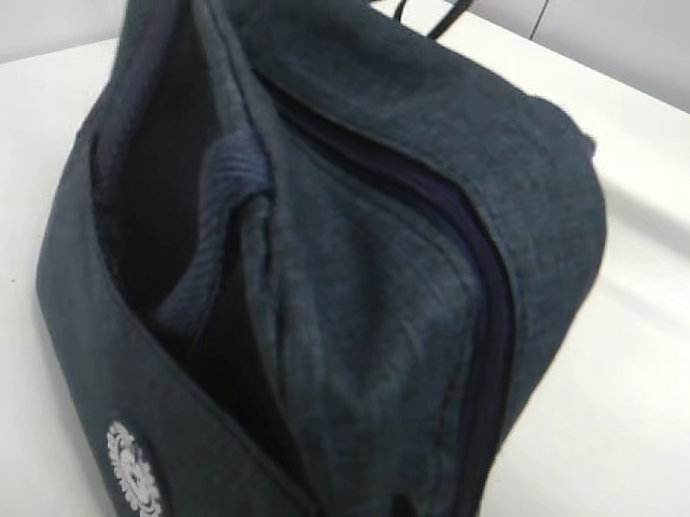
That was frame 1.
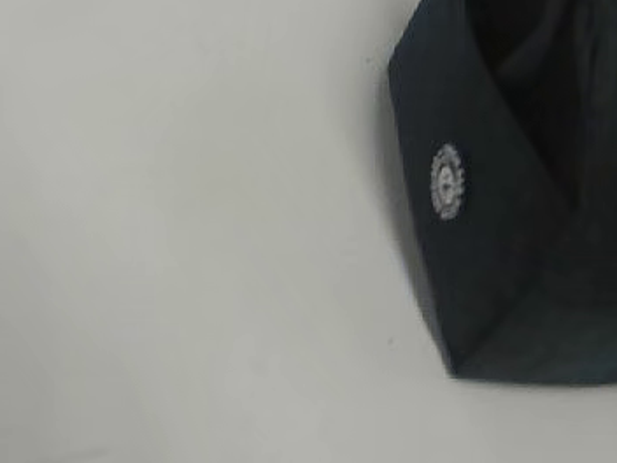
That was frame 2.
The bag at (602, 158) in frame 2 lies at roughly 28.3 centimetres from the camera.
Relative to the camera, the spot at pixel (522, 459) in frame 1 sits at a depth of 24.1 centimetres.
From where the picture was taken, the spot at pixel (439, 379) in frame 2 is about 38.2 centimetres away.
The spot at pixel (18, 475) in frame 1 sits 19.7 centimetres from the camera.
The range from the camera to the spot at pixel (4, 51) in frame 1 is 36.2 centimetres.
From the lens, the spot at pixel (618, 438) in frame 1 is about 25.7 centimetres away.
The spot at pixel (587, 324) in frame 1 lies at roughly 29.1 centimetres from the camera.
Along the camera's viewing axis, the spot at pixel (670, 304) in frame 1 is 31.3 centimetres out.
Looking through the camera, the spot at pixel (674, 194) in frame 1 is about 37.3 centimetres away.
